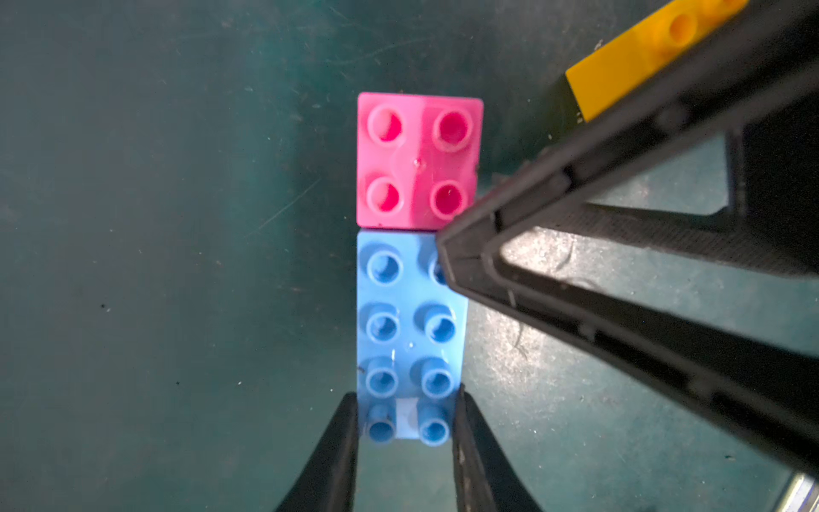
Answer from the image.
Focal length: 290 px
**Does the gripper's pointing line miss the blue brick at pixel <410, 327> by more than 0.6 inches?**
Yes.

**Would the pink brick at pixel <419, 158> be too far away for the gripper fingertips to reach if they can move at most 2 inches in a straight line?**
Yes.

